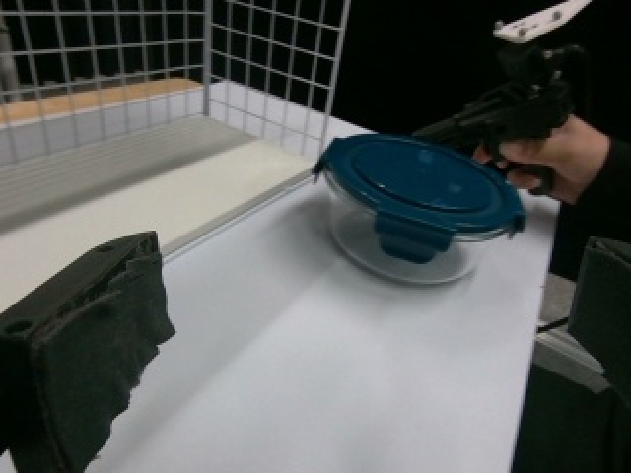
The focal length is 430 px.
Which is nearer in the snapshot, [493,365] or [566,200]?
[493,365]

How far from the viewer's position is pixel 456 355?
0.864ft

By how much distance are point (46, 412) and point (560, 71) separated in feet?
1.373

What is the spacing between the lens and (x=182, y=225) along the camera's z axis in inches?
12.05

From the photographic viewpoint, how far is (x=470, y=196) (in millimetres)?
301

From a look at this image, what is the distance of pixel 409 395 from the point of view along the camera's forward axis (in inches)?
9.20

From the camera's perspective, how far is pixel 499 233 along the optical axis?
0.928 feet

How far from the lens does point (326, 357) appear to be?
246 millimetres

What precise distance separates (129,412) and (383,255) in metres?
0.204

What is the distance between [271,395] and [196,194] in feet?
0.602

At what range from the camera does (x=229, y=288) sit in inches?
11.01

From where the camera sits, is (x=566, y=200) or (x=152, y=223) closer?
(x=152, y=223)

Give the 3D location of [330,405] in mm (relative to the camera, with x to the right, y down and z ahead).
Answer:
(8, 87, 220)

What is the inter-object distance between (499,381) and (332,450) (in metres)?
0.115

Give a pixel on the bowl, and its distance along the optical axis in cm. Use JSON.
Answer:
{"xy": [417, 182], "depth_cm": 30.4}

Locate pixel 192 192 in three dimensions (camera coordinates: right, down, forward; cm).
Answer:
(-9.8, -3.5, 34.4)

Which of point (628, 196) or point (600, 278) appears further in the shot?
point (628, 196)

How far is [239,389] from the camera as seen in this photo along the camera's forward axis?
220 mm
